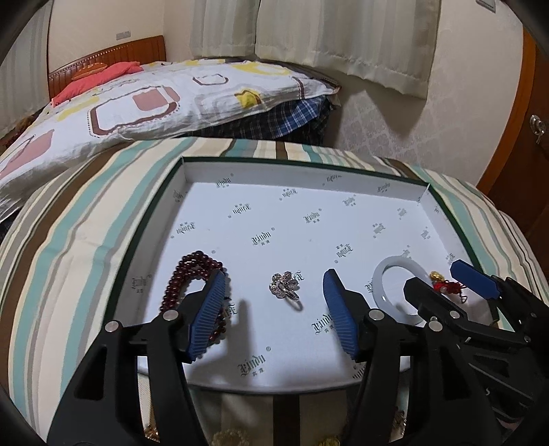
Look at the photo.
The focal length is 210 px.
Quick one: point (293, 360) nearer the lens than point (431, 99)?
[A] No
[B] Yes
[B]

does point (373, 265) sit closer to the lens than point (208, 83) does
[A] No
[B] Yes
[B]

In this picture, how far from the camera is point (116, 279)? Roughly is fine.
4 inches.

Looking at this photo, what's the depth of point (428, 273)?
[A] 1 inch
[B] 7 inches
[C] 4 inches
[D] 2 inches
[B]

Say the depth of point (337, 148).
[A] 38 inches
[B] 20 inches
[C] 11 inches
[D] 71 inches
[A]

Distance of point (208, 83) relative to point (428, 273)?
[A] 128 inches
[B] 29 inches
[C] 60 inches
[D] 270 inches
[B]

